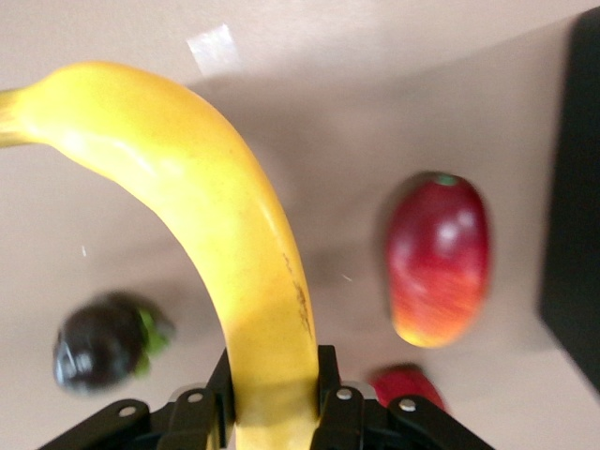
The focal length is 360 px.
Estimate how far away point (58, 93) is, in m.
0.10
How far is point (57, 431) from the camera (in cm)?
33.5
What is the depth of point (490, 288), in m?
0.28
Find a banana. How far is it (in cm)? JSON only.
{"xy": [126, 122], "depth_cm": 9.9}
